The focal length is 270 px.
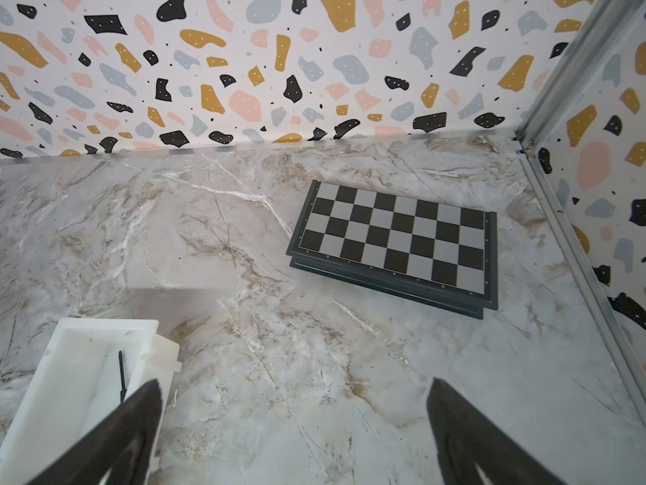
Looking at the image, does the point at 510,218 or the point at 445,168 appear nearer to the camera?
the point at 510,218

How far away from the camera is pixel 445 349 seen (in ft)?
1.088

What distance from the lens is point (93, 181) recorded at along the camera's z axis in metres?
0.487

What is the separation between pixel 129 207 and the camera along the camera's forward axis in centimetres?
45.3

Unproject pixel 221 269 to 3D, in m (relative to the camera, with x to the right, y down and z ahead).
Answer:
(-0.152, 0.037, 0.389)

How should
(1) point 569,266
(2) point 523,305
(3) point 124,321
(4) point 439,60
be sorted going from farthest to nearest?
(4) point 439,60
(1) point 569,266
(2) point 523,305
(3) point 124,321

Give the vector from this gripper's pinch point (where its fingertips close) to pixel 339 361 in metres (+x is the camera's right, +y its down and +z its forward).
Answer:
(0.027, 0.081, 0.232)

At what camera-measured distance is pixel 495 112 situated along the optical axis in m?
0.499

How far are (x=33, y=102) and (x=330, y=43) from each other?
1.816ft

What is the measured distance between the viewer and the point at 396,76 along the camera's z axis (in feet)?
1.459

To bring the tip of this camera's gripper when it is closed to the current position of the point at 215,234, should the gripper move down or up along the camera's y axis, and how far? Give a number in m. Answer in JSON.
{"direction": "up", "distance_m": 0.062}

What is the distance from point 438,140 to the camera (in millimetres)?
493

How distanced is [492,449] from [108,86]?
63.3 centimetres

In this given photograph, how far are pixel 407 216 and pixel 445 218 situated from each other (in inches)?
1.82

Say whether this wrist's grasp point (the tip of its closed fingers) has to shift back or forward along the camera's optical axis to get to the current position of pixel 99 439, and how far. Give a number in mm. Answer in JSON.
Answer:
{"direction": "back", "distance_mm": 32}

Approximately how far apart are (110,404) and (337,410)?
0.273 m

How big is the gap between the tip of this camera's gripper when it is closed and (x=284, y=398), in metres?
0.247

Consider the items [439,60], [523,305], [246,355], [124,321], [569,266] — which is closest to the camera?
[124,321]

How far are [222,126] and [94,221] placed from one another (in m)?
0.281

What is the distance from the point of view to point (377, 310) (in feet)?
1.165

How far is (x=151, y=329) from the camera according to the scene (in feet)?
0.888

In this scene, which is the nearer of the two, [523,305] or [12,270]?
[523,305]

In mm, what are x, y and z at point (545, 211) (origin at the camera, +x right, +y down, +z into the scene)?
(318, -42, 427)

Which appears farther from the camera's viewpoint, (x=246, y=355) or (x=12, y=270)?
(x=12, y=270)

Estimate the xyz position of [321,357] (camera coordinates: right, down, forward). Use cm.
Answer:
(-0.3, 12.8, 32.9)

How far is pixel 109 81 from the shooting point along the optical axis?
1.416 ft

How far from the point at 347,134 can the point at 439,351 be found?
37.9cm
